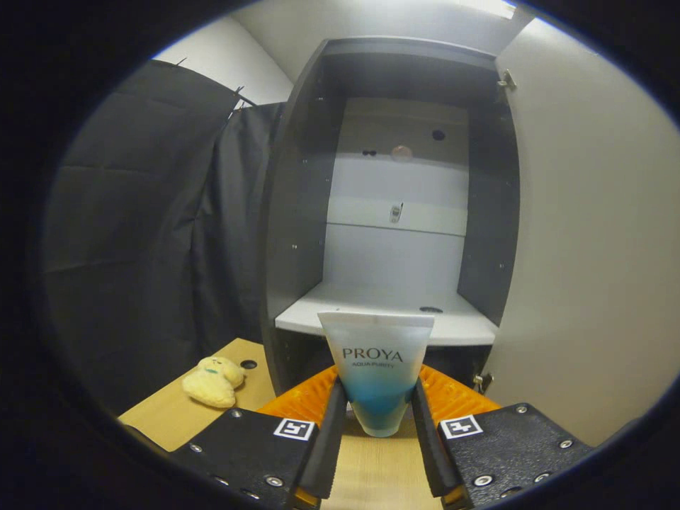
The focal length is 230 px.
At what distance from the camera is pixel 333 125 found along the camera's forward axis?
0.477 meters

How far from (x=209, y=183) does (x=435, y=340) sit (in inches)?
42.50

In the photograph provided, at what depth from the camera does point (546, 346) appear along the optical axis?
0.152m

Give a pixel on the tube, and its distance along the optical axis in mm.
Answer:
(377,368), 97 mm

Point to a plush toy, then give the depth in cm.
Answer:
(212,381), 41.7 cm

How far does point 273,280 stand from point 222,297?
2.412 ft

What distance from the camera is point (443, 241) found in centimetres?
52.5

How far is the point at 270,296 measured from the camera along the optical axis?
12.33 inches

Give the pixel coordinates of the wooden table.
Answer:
(164,414)

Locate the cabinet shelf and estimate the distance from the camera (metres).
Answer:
(387,300), 0.450 metres

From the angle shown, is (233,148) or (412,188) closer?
(412,188)

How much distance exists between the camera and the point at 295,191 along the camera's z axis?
0.360 metres

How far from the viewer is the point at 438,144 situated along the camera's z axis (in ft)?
1.662

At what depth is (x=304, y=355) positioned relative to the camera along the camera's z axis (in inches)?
17.61

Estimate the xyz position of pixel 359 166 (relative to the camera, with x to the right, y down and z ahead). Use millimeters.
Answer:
(41, -259, 550)

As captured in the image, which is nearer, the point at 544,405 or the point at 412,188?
the point at 544,405

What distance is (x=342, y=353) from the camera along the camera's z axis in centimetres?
10.1

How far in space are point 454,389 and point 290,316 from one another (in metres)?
0.283

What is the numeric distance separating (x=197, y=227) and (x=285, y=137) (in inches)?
31.49

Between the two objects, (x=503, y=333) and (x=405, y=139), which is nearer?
(x=503, y=333)

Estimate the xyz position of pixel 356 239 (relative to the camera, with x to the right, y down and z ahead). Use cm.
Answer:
(4.0, -4.5, 56.5)
